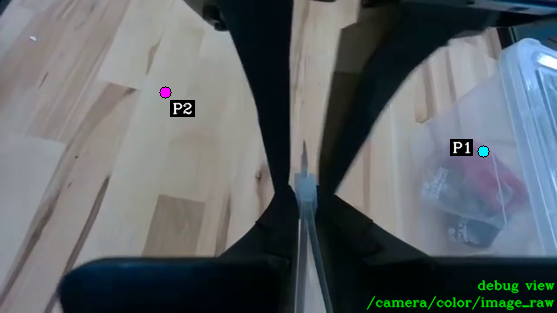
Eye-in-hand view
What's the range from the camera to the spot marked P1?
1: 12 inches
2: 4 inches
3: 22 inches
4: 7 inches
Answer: 1
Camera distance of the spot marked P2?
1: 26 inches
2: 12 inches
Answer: 2
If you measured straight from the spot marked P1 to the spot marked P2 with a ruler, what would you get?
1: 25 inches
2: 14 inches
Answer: 2
